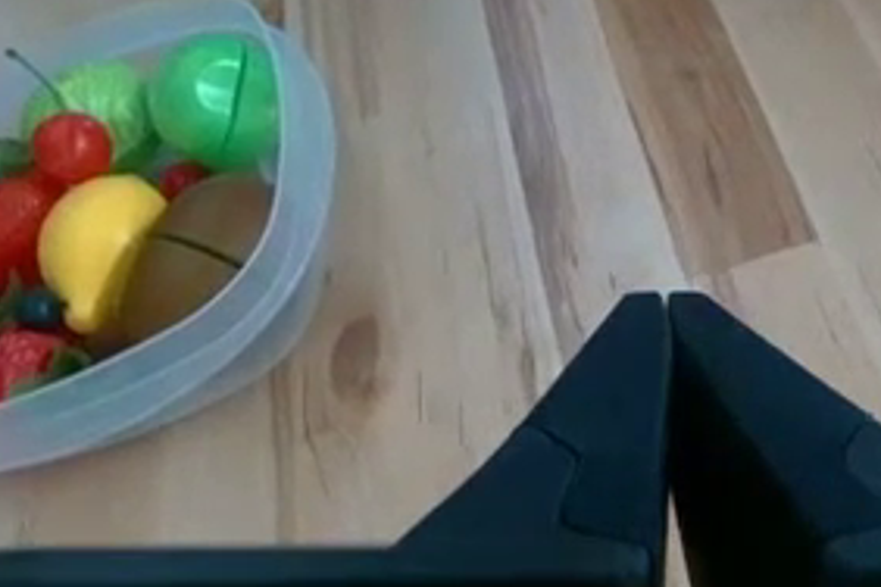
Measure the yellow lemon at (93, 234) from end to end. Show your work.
Physical size ≈ 4.3 cm
Opposite edges: (62, 300), (122, 176)
Apparent size = √((122 − 62)² + (300 − 176)²) = 138 px
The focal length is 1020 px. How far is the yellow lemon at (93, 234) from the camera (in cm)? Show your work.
Depth = focal length × physical size / apparent size = 1020 × 4.3 / 138 = 31.8 cm
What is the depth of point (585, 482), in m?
0.065
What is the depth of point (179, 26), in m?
0.382
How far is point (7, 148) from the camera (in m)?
0.348
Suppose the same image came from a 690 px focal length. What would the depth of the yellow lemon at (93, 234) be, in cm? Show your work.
Depth = focal length × physical size / apparent size = 690 × 4.3 / 138 = 21.5 cm
